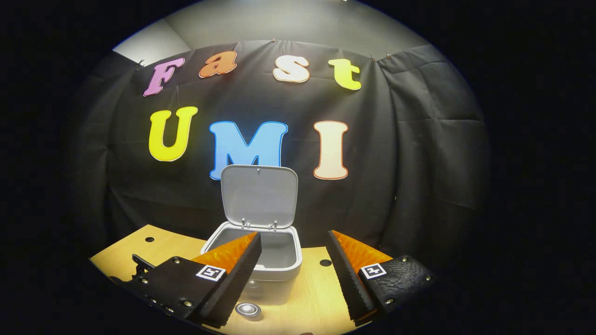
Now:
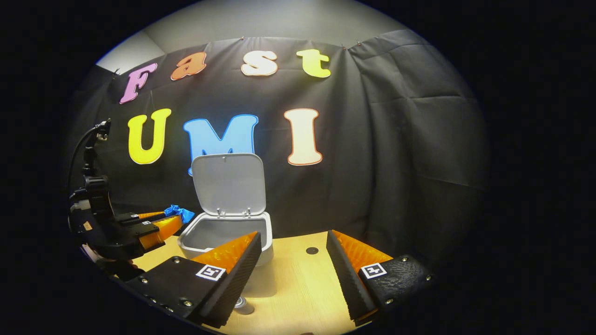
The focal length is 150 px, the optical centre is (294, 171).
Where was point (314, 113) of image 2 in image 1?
[344, 127]
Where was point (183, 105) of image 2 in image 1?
[211, 105]
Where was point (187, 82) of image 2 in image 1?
[216, 81]
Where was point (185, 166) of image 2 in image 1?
[207, 168]
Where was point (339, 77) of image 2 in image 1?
[369, 91]
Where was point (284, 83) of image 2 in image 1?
[315, 92]
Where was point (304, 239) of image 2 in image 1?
[318, 251]
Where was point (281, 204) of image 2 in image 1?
[302, 215]
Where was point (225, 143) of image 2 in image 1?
[252, 149]
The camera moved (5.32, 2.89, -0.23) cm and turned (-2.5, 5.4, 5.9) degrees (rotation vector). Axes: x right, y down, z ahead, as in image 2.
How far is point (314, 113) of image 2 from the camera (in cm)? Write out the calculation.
Same point in image 1: (344, 127)
Lens distortion: too large to triangulate
Depth ~ 68.3 cm
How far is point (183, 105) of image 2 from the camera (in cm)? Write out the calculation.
Same point in image 1: (211, 105)
Lens distortion: too large to triangulate
Depth ~ 49.9 cm
